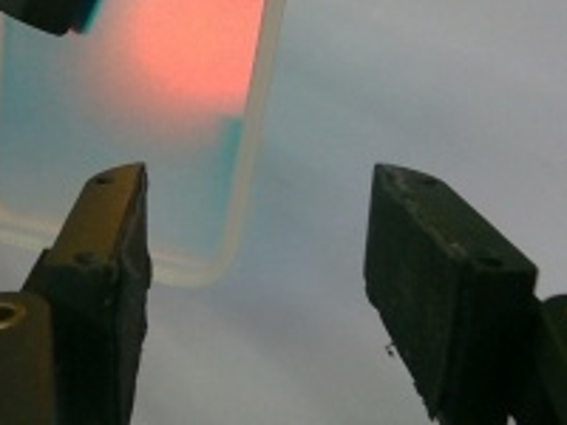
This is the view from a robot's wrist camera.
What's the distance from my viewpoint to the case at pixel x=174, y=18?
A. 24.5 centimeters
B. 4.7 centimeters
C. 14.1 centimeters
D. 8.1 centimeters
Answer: C
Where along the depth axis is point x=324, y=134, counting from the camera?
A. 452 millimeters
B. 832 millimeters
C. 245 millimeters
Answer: C
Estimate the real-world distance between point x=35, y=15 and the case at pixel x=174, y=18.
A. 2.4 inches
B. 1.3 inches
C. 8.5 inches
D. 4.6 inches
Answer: B
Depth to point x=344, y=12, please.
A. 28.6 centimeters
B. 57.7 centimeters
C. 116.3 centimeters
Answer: A
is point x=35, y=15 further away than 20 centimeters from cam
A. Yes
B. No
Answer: B
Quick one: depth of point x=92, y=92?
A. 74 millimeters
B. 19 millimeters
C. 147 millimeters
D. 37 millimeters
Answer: C
